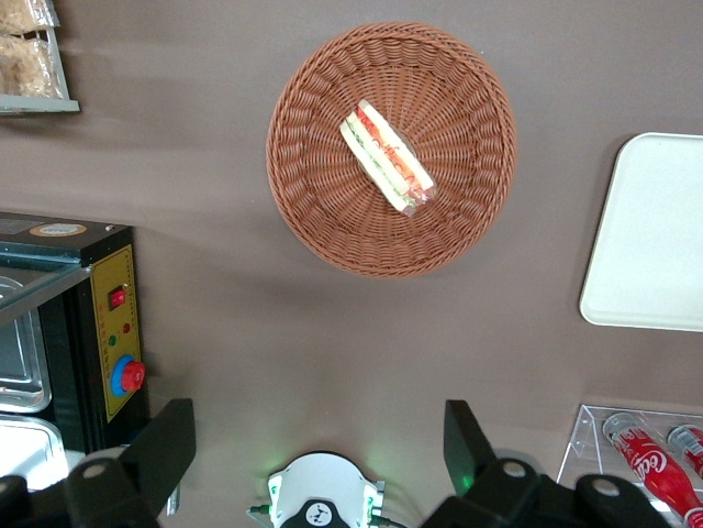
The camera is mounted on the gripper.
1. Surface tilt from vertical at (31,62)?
82 degrees
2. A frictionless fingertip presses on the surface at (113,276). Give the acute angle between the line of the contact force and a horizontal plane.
1 degree
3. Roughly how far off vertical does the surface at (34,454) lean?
89 degrees
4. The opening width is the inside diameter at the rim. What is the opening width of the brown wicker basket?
27.2 cm
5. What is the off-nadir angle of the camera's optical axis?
19 degrees
